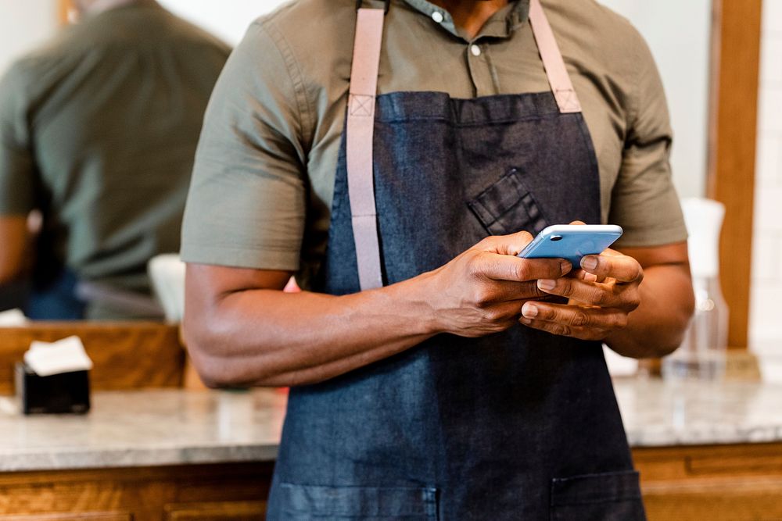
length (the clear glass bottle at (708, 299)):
0.29 metres.
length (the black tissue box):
0.10 metres.
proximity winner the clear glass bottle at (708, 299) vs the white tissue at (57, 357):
The white tissue.
